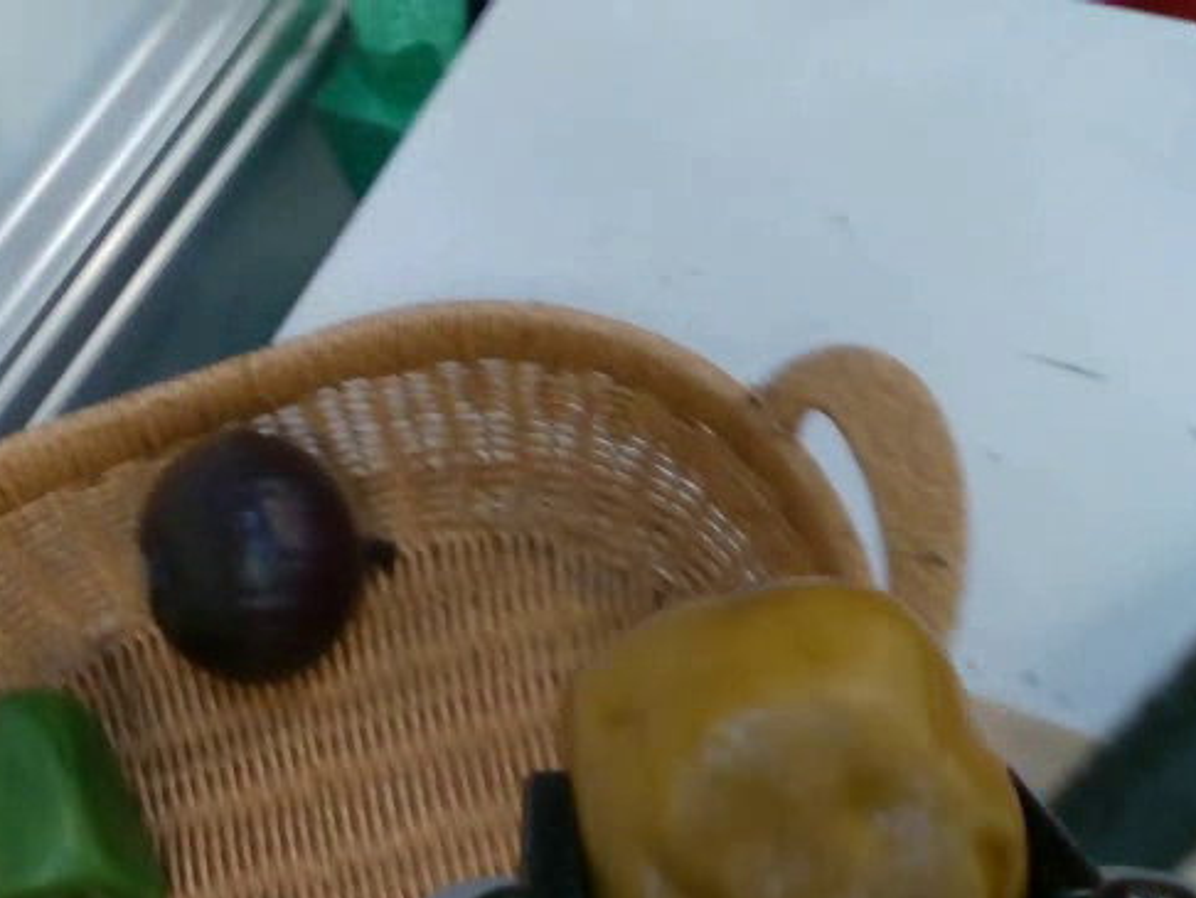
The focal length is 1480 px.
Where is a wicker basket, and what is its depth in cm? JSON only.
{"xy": [569, 473], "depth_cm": 50.5}
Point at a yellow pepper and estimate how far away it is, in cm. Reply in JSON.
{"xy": [803, 825], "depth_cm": 14.9}
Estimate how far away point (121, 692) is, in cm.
52.3
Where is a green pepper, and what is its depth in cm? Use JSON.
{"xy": [33, 867], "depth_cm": 43.0}
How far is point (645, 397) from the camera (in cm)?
47.7
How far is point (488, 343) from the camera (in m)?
0.49
